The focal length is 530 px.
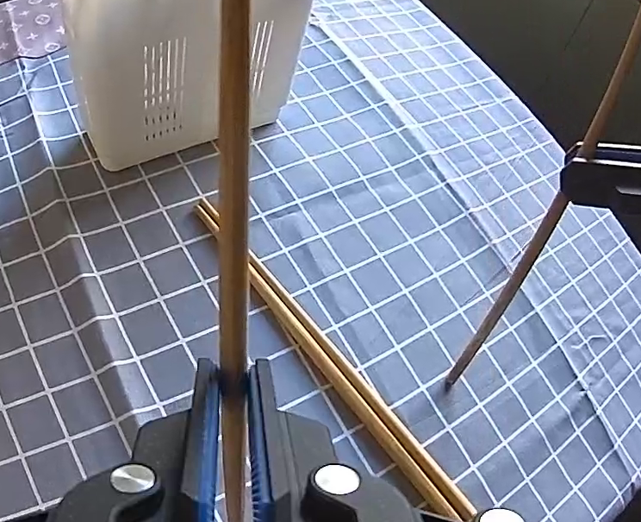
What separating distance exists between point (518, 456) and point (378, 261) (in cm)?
14.7

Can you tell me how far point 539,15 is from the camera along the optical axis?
76.9 cm

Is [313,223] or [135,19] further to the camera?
[313,223]

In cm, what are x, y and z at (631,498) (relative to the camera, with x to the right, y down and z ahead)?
(21.3, 15.4, 28.3)

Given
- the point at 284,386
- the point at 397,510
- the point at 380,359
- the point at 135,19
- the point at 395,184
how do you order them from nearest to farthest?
the point at 397,510, the point at 135,19, the point at 284,386, the point at 380,359, the point at 395,184

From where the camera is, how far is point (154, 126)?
0.296 meters

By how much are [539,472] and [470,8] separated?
0.806 m

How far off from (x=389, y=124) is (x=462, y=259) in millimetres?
117

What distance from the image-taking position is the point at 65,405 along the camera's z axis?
236 mm

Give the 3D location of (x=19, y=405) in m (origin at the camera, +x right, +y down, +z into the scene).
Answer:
(-0.149, 0.075, 0.229)

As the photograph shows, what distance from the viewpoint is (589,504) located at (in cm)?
27.5

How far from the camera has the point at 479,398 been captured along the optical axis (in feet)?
0.969

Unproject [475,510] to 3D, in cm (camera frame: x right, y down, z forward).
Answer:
(8.8, 13.3, 25.7)

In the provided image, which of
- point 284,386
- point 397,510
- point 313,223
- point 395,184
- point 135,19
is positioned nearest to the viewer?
point 397,510

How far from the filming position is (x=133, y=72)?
0.252 meters

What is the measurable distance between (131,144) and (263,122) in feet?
0.313

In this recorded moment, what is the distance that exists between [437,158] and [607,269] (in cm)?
16.3

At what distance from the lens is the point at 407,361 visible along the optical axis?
0.972ft

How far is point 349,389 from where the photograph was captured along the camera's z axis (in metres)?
0.275

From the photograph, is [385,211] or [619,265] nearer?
[385,211]

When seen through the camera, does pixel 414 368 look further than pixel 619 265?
No

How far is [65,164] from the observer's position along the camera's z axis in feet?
1.008

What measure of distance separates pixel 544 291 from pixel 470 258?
62 mm
